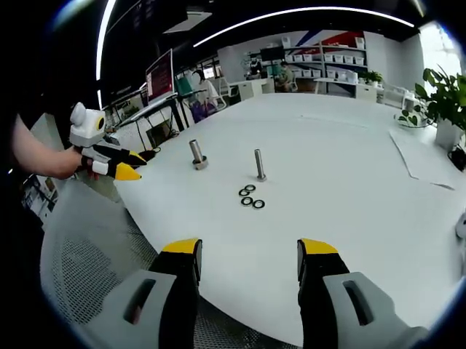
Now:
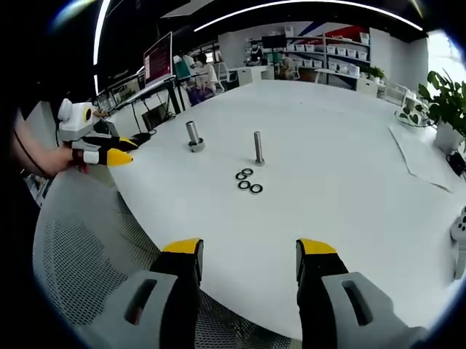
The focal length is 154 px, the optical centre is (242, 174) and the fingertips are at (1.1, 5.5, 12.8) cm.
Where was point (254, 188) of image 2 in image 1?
[256, 203]
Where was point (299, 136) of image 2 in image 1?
[299, 150]
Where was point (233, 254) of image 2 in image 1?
[236, 266]
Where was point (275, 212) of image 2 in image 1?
[277, 226]
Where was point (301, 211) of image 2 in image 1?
[302, 223]
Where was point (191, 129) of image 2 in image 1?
[195, 148]
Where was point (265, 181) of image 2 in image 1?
[267, 196]
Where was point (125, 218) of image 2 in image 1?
[133, 233]
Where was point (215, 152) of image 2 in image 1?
[219, 169]
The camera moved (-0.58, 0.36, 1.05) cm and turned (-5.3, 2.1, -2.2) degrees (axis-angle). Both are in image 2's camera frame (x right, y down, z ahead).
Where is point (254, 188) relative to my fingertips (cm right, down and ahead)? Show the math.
In image 1: (256, 203)
Lens distortion: small
Without the rotation = (256, 203) rotated by (5.3, -2.1, 2.2) degrees = (249, 189)
Shift in x = 249 - 254 = -5 px, too small to triangulate
Depth by eye: about 22.8 cm
Right of the camera = (x - centre x) * depth / focal length = (254 - 242) * 22.8 / 154 = 1.8 cm
Down from the camera = (y - centre y) * depth / focal length = (188 - 174) * 22.8 / 154 = 2.1 cm
From the fingertips = (right, down, depth) - fingertips = (1.8, 2.1, 22.8) - (1.1, 5.5, 12.8) = (0.7, -3.4, 10.0) cm
Would closing now pinch that exact spot? no
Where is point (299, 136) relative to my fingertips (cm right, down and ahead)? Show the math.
In image 1: (299, 150)
Lens distortion: small
Without the rotation = (299, 150) rotated by (5.3, -2.1, 2.2) degrees = (295, 138)
Shift in x = 295 - 299 = -4 px, too small to triangulate
Depth by eye: about 32.2 cm
Right of the camera: about 12.8 cm
Down from the camera: about -8.5 cm
From the fingertips = (right, down, depth) - fingertips = (12.8, -8.5, 32.2) - (1.1, 5.5, 12.8) = (11.7, -14.0, 19.4) cm
Would closing now pinch that exact spot? no
